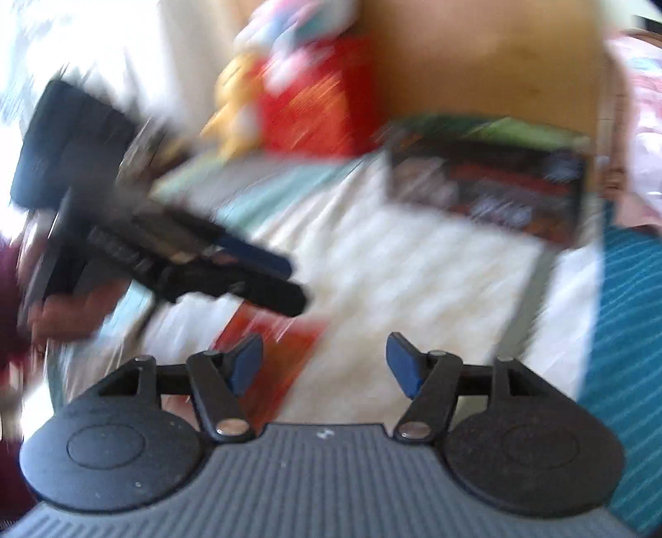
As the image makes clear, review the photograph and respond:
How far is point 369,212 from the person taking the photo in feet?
0.95

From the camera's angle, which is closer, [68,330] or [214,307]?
[68,330]

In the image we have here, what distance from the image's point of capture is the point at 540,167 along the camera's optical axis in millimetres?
187

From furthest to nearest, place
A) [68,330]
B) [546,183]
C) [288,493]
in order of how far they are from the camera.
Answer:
[546,183]
[68,330]
[288,493]

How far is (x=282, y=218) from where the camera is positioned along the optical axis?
0.32 meters

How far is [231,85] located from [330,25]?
24.6 cm

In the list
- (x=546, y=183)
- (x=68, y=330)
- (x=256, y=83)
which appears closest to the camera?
(x=68, y=330)

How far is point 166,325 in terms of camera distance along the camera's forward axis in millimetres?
218

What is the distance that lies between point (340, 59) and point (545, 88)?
11.42 inches

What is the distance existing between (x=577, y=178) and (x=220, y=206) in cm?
38.3

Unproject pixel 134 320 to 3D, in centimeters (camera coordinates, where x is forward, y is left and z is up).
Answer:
(23.5, 16.8, -5.0)

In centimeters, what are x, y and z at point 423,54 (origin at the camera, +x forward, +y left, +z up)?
(36.3, -15.1, 31.3)

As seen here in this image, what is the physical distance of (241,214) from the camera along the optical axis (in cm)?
33.2

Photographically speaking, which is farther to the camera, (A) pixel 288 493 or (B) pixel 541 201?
(B) pixel 541 201

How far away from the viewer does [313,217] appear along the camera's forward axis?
11.94 inches

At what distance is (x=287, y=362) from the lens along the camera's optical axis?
16.8 centimetres

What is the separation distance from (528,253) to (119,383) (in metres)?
0.25

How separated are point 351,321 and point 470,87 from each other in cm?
38.5

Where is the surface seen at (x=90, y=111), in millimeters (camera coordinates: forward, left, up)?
(114, 124, 82)

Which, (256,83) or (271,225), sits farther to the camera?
(256,83)

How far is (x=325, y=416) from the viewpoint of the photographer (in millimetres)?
138

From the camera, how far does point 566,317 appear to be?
138mm

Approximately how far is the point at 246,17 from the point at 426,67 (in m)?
0.47
